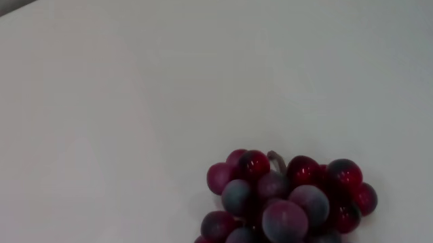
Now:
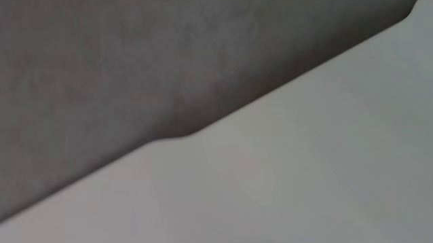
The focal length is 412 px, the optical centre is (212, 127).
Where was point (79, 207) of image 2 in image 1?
[53, 25]
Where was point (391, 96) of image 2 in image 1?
out of view
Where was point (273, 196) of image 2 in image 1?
[303, 20]
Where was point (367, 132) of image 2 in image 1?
out of view
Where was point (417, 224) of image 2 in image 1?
out of view
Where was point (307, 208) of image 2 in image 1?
[347, 34]
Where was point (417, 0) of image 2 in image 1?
out of view
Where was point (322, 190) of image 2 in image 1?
[368, 14]
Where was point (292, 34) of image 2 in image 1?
out of view
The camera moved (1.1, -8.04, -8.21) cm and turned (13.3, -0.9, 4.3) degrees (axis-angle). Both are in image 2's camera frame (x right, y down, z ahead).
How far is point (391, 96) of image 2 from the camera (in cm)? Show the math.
In image 1: out of view, so can't triangulate
Depth ≈ 46.2 cm
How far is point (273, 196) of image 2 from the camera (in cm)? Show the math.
In image 1: (303, 20)
Lens distortion: small
With the camera's turn undone = (303, 20) rotated by (-13.3, 0.9, -4.3) degrees = (302, 111)
Shift in y = 111 - 196 = -85 px
Pixels from centre = 111 - 127 = -16 px
Depth = (focal length × move down - pixels from centre × move ahead) / shift = (412 × (-8.04) - (-16) × (-8.21)) / (-85) = (-3312.48 - 131.36) / (-85) = -3443.84 / (-85) = 40.5 cm
